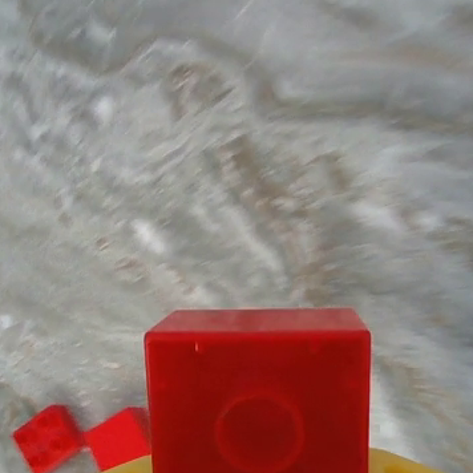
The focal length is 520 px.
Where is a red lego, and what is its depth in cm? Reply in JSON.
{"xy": [259, 392], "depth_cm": 6.8}
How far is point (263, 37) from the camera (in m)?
0.390
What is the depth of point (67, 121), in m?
0.390
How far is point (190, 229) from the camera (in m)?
0.357
